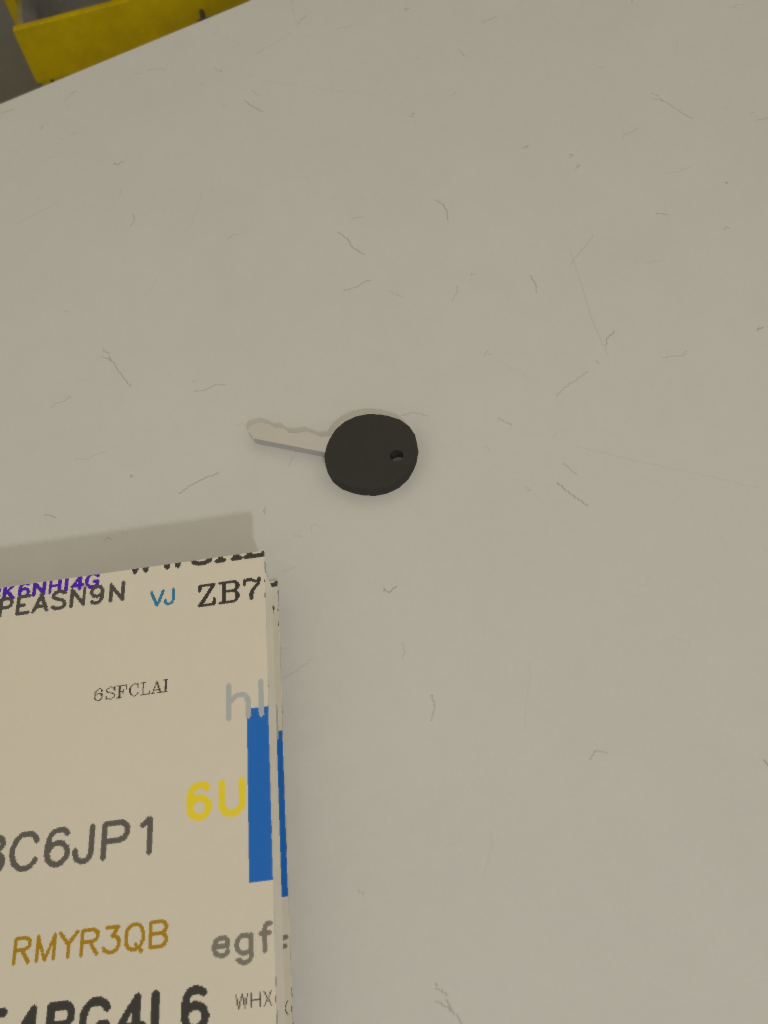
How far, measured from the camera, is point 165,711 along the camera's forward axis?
0.784 ft

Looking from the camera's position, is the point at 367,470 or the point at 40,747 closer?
the point at 40,747

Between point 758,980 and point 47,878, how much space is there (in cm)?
15.5

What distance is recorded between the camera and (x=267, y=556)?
28.0 centimetres

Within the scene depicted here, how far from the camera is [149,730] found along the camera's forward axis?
237 millimetres

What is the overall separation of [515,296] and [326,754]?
0.16m

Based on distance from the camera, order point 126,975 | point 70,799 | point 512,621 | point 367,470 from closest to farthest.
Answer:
1. point 126,975
2. point 70,799
3. point 512,621
4. point 367,470

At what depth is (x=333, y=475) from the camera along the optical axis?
0.945ft

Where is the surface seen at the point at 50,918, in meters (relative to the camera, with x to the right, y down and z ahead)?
(-0.073, 0.088, 0.216)

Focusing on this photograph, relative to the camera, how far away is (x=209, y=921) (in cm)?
21.1

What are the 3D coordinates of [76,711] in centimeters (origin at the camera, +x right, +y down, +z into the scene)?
(-7.5, 4.9, 24.2)

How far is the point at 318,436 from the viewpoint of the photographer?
0.30 metres

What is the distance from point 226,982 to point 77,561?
130 mm

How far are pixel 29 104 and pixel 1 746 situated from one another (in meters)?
0.29

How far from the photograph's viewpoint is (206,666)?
0.801ft

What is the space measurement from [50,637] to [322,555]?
7.5 centimetres

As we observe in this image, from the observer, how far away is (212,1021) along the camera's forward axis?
0.659 feet

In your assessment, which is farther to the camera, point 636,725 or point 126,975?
point 636,725

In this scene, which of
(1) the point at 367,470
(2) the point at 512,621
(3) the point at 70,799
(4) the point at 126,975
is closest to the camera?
(4) the point at 126,975

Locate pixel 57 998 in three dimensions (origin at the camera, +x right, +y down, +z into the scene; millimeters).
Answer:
(-68, 101, 207)

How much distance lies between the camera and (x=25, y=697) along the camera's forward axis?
246mm

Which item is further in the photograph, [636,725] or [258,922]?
[636,725]

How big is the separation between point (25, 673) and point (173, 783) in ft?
0.17
